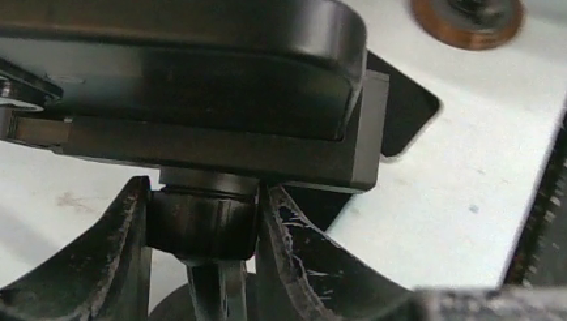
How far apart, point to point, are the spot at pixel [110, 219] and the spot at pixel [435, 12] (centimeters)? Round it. 42
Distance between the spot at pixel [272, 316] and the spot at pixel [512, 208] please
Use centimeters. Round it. 34
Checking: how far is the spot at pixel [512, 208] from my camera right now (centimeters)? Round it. 40
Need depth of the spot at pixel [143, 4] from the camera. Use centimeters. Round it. 8
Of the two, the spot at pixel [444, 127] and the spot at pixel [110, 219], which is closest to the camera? spot at pixel [110, 219]
